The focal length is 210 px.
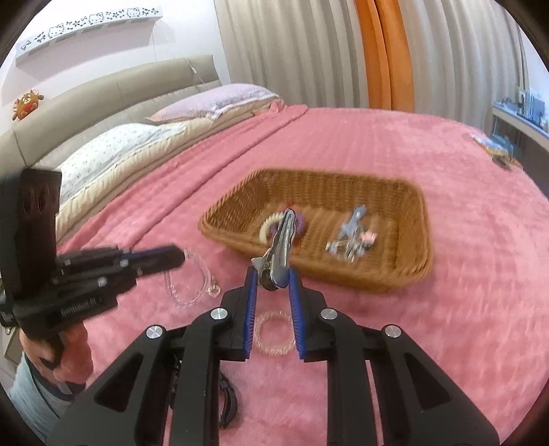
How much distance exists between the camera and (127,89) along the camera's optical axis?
0.825 metres

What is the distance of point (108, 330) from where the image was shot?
0.691ft

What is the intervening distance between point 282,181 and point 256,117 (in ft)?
2.664

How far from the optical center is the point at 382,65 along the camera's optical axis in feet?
3.970

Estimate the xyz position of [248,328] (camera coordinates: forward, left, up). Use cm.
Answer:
(7.6, 1.0, -4.2)

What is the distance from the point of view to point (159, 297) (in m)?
0.258

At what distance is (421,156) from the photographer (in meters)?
0.461

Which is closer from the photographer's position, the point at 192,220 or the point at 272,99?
the point at 192,220

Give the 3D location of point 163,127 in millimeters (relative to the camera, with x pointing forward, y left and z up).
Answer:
(656, 409, 355)

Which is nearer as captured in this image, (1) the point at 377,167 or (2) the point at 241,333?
(2) the point at 241,333

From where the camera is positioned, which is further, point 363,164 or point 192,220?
point 363,164

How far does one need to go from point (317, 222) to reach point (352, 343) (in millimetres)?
262

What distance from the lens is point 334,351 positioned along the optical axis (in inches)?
2.41

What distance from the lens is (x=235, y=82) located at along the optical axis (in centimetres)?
189.3

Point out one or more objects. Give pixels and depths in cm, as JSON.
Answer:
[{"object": "wicker basket", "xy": [408, 271], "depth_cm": 15.7}, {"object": "metal hair clip", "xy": [282, 247], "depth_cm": 13.4}]

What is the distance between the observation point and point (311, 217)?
33.1cm

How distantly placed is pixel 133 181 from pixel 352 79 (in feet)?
5.857

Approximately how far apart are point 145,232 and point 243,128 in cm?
69.0
